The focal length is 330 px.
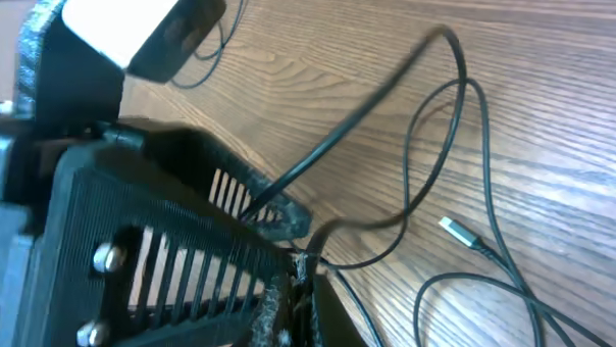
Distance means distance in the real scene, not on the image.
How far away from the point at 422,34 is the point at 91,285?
0.313 meters

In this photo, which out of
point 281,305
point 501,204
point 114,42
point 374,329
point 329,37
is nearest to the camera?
point 281,305

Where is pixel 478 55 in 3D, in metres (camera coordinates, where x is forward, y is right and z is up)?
(0.265, 0.138, 0.095)

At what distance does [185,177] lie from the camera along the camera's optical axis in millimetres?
173

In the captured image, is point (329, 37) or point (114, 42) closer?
point (114, 42)

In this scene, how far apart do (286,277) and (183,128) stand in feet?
0.344

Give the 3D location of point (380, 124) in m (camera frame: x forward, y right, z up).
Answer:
(0.313, 0.069, 0.047)

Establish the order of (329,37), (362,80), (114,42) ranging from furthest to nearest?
1. (329,37)
2. (362,80)
3. (114,42)

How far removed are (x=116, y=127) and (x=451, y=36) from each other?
273mm

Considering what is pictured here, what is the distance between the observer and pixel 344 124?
32.9cm

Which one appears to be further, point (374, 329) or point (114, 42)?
point (374, 329)

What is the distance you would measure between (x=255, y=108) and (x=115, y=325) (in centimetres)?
37.6

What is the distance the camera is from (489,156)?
24.6cm

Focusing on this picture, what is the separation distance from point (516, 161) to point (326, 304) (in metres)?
0.218

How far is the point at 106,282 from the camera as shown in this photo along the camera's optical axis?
85 mm

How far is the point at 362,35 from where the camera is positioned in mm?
347

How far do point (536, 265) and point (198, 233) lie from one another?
0.224 meters

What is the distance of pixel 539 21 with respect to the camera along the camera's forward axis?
24.1 centimetres

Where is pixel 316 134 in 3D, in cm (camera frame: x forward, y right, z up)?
(36.3, 1.0, 4.3)

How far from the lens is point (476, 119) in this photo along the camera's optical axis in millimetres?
257

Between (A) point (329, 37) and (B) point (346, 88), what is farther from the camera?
(A) point (329, 37)

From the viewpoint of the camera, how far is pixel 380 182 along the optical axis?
0.301m

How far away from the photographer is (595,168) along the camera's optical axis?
8.08 inches
